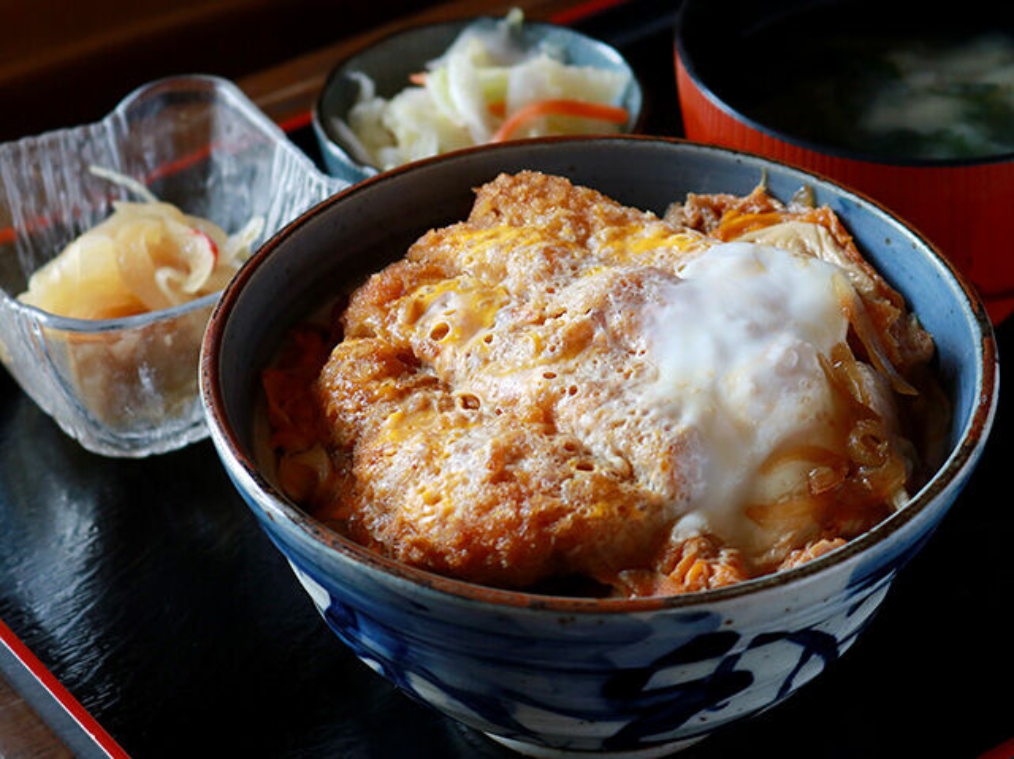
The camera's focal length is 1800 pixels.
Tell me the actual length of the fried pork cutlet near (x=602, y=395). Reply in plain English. Somewhere around 12.9 cm.
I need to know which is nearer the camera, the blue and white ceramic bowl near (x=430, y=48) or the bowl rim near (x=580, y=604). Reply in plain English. The bowl rim, I think.
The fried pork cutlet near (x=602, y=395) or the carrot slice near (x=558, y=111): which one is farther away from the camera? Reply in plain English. The carrot slice lies farther out.
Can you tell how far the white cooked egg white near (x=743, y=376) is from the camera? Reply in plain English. The depth is 35.4 cm.
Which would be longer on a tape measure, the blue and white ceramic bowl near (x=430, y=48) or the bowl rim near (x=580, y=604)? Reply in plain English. bigger is the bowl rim
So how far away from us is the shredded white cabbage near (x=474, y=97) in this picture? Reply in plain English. 54.2 cm from the camera.
